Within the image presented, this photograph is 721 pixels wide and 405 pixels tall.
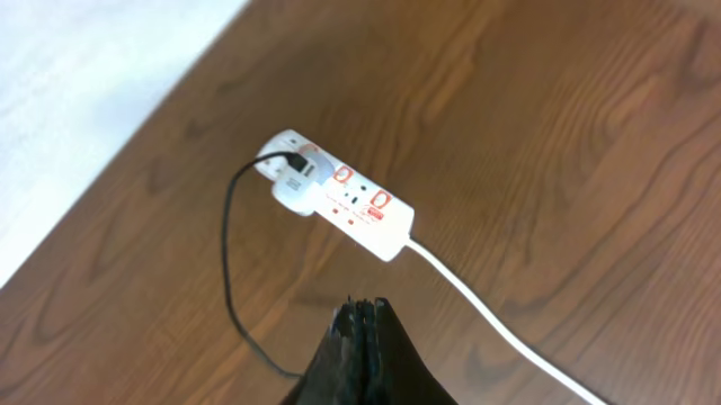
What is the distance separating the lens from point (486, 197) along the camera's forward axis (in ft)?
1.330

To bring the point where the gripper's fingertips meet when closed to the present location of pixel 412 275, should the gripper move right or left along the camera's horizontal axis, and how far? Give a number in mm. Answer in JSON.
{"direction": "right", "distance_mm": 62}

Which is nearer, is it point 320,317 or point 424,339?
point 424,339

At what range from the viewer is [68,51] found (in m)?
0.409

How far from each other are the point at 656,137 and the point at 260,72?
48.6 centimetres

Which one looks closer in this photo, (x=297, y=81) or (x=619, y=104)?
(x=619, y=104)

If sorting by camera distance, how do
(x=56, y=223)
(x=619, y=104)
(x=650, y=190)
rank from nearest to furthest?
1. (x=650, y=190)
2. (x=619, y=104)
3. (x=56, y=223)

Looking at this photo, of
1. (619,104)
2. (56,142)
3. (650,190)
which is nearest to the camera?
(650,190)

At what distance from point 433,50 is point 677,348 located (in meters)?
0.407

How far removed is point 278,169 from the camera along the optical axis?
0.430m

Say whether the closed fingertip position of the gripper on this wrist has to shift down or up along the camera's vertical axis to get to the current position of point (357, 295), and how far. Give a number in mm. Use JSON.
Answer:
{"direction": "down", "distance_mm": 71}

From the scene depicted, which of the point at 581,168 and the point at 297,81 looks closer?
the point at 581,168

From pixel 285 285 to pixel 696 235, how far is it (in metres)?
0.427

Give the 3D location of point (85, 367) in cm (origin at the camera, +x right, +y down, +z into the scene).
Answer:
(-34.2, 21.0, 45.6)

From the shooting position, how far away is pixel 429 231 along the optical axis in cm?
40.9

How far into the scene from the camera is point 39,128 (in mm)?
429

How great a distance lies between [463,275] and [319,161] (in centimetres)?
19.6

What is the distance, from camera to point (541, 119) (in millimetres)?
414

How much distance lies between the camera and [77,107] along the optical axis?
17.62 inches

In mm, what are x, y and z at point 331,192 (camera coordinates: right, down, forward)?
(-29, -9, 419)

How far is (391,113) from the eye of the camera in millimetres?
456

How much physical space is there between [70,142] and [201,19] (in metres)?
0.239

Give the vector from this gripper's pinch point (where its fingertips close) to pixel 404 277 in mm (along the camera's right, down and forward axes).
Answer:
(53, 49, 307)

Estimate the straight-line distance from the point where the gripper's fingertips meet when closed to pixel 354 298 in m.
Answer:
0.322

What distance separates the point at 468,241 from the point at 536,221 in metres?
0.075

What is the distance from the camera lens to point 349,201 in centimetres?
41.1

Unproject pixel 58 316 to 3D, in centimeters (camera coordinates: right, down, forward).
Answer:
(-39.9, 15.5, 48.3)
